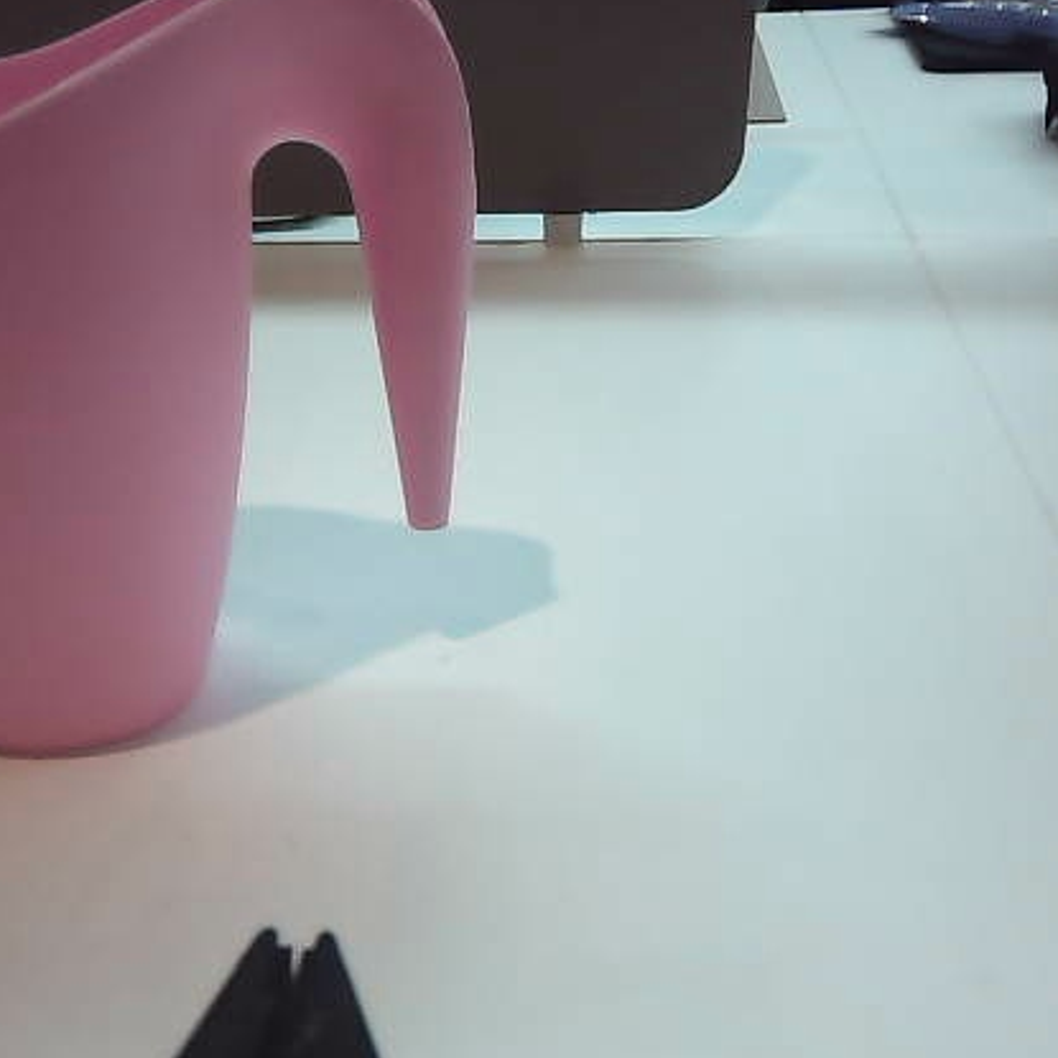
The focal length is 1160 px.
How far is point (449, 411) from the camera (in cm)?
33.3
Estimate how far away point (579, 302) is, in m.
0.635
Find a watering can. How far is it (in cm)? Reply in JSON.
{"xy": [16, 358], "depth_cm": 26.2}
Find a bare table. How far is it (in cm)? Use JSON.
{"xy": [804, 768], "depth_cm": 33.2}
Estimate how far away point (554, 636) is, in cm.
39.1
